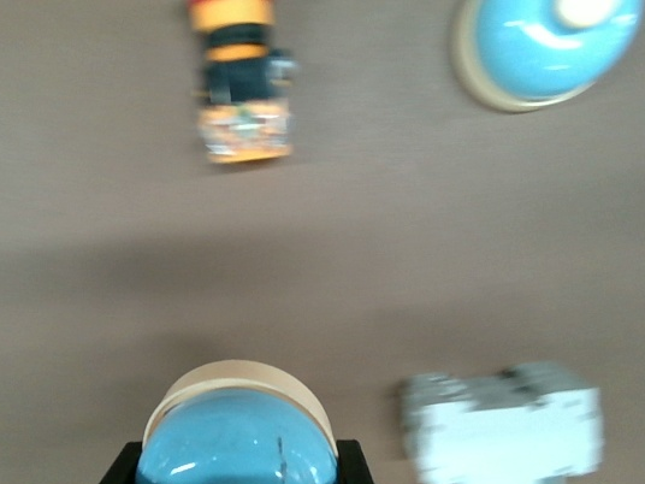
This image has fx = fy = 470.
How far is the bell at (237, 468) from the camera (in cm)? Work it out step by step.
Physical size ≈ 5.5 cm
Edge pixels: (137, 468), (337, 468)
Size in pixels = 337 - 137 = 200 px
Depth = focal length × physical size / size in pixels = 470 × 5.5 / 200 = 12.9 cm
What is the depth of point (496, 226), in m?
0.224
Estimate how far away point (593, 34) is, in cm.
17.5
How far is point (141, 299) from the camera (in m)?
0.240
